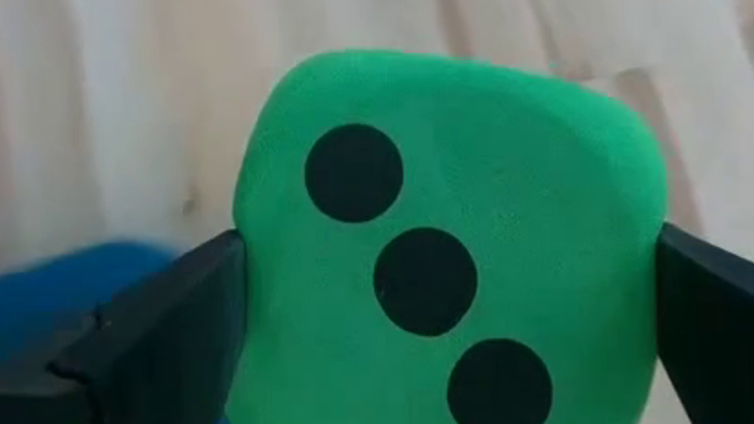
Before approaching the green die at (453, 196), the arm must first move 0.002 m to the left and 0.015 m up.
